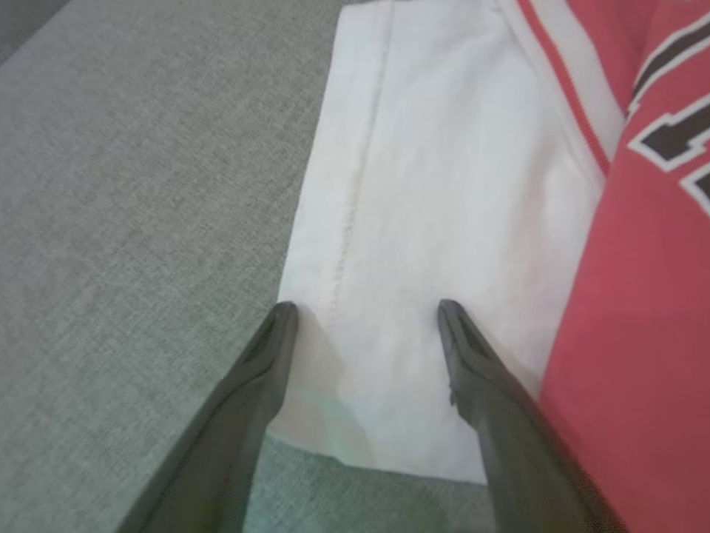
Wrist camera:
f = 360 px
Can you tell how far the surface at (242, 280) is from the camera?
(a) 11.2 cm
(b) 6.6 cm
(a)
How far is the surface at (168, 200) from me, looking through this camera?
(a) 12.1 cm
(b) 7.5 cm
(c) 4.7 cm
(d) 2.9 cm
(a)
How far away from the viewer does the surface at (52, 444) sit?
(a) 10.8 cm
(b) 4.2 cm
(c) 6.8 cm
(a)
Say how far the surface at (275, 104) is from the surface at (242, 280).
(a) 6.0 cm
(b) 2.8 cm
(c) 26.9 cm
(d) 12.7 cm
(a)
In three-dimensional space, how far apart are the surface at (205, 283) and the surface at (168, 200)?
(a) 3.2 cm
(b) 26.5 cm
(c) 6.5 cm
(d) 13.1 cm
(a)
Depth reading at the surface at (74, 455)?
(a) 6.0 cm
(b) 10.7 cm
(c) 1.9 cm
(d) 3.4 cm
(b)
